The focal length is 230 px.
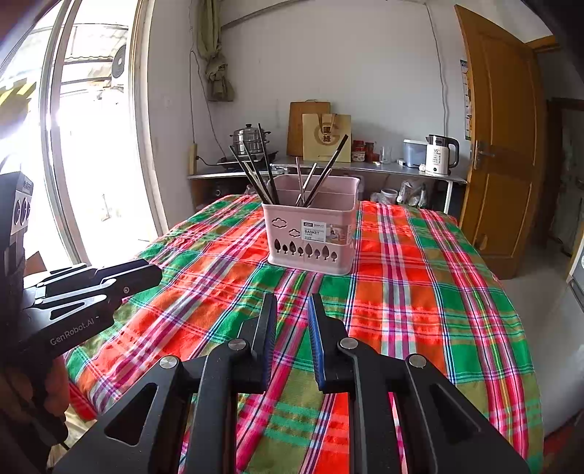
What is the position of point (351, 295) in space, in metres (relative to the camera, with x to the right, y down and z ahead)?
(0.089, 0.074, 0.313)

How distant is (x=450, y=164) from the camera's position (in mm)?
997

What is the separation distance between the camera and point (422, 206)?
141.5 centimetres

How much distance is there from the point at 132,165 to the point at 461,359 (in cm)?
174.9

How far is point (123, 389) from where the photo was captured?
6.41 inches

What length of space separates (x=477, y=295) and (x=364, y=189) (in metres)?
1.418

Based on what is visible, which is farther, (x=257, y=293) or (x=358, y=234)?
(x=358, y=234)

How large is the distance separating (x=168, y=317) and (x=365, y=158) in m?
1.524

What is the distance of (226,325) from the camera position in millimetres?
273

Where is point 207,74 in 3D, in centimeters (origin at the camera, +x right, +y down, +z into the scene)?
(-66.2, -136.4, 132.9)

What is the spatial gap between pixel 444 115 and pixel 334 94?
86.2 cm

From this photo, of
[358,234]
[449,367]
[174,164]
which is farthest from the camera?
[174,164]

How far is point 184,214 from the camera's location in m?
1.535

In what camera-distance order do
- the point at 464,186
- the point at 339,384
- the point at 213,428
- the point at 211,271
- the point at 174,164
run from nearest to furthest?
1. the point at 213,428
2. the point at 339,384
3. the point at 211,271
4. the point at 464,186
5. the point at 174,164

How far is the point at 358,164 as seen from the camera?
4.248 ft

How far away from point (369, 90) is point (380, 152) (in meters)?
0.499

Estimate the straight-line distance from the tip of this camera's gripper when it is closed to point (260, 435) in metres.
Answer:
0.141

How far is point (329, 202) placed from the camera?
1.182ft

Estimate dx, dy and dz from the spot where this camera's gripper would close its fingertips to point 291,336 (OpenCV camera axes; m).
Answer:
(0.000, 0.074, 0.128)

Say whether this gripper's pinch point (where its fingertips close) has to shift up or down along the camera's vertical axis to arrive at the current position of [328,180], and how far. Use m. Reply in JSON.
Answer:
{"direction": "up", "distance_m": 0.152}

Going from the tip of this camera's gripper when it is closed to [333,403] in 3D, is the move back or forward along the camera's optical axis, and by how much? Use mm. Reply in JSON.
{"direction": "forward", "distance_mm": 46}

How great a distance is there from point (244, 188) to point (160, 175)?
2.014 feet

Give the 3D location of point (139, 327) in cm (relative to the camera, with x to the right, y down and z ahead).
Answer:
(-21.7, 11.9, 25.4)

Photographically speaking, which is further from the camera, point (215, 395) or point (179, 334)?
point (179, 334)

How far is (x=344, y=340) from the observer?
8.1 centimetres

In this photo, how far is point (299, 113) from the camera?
4.890 feet
